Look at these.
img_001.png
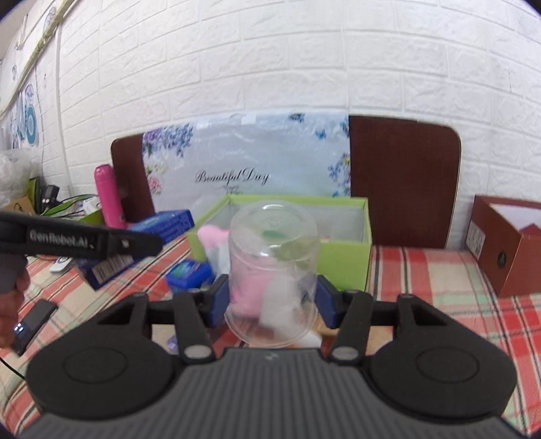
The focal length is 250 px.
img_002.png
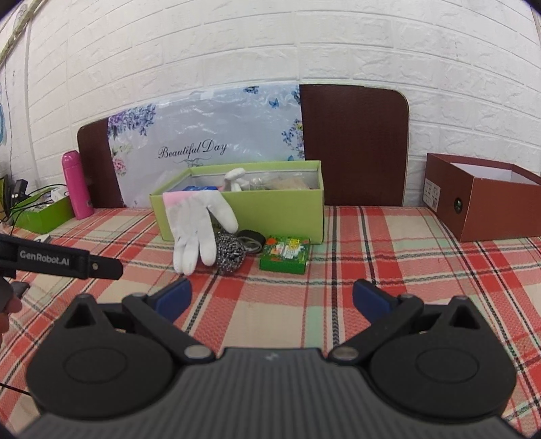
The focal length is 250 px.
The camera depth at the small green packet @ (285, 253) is 0.33 m.
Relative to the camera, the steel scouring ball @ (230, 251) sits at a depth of 0.32 m.
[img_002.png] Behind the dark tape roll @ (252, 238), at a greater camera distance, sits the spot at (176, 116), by 0.12 m.
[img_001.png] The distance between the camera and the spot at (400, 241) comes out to 0.44 m.
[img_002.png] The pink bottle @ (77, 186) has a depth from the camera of 0.54 m.
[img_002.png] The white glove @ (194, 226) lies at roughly 0.34 m from the camera.
